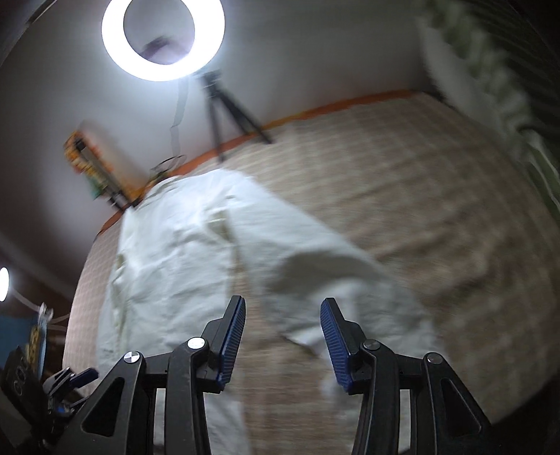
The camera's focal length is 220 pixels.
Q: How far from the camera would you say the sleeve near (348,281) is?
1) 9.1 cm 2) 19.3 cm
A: 2
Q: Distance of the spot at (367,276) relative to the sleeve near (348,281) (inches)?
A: 0.7 in
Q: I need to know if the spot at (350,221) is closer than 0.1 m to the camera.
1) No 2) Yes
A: 1
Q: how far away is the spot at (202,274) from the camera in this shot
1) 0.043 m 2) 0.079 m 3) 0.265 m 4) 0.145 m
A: 3
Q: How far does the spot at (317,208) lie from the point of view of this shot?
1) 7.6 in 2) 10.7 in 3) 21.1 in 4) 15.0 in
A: 2
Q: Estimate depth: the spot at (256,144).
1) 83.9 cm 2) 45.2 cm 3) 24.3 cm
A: 2
